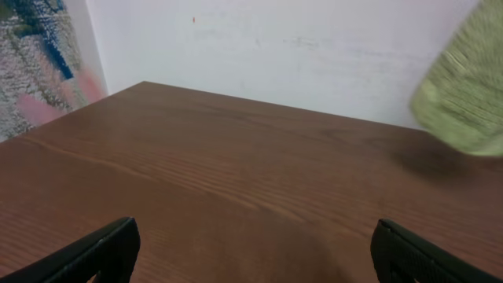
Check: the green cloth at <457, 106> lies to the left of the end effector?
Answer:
no
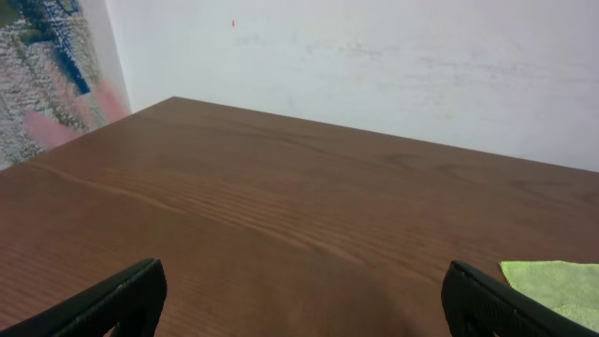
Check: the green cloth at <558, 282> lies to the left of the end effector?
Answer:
no
